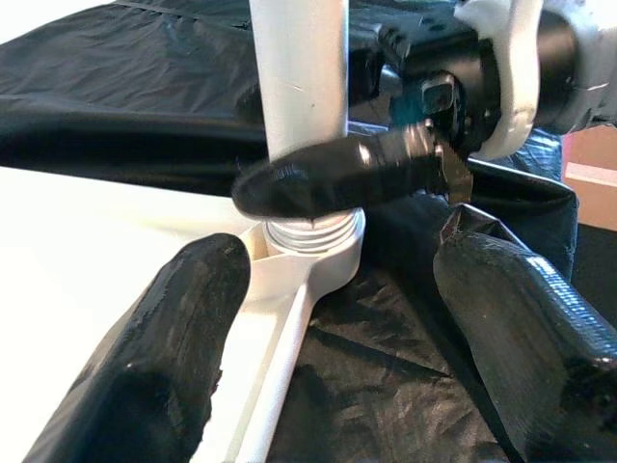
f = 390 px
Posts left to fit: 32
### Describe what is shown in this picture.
Dark robotic fingers are around a white cylindrical post standing in the rounded corner of a white frame, with black plastic sheeting around it.

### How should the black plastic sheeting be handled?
Lift it gently and keep it away from sharp edges so it doesn't tear.

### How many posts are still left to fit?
There are 32 posts left to fit.

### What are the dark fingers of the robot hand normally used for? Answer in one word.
Gripping

### What depth does the camera see the spot at <236, 248> at, in millimetres?
93

### What distance separates the threaded socket at <308, 241> from the camera, in millimetres?
198

